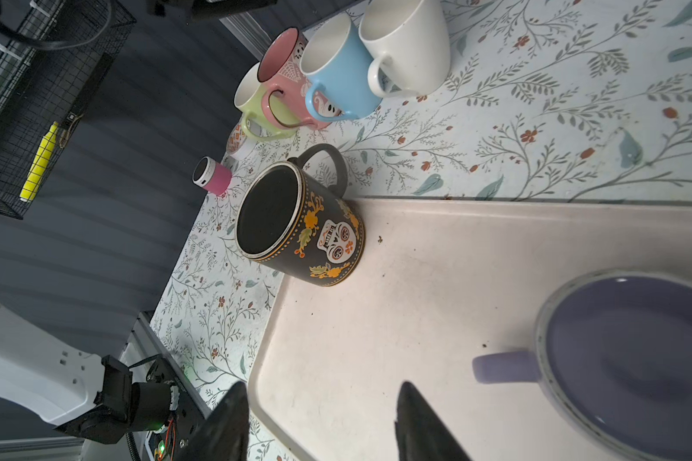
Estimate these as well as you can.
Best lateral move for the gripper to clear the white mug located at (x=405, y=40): left.
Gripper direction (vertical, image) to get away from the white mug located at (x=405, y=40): down.
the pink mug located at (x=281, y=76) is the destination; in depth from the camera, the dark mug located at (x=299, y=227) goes farther
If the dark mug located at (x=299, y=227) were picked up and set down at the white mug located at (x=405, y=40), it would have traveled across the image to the right.
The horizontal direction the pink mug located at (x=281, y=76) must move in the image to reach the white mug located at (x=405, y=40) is right.
